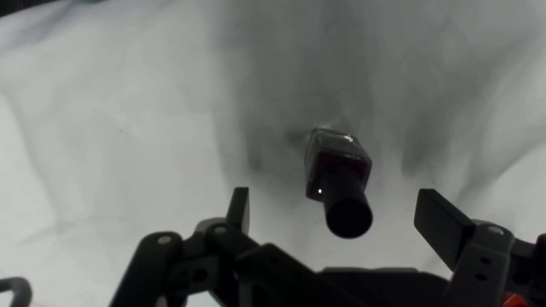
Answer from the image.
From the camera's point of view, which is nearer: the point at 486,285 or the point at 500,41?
The point at 486,285.
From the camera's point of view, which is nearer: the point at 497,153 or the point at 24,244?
The point at 497,153.
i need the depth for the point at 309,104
Approximately 18.1 centimetres.
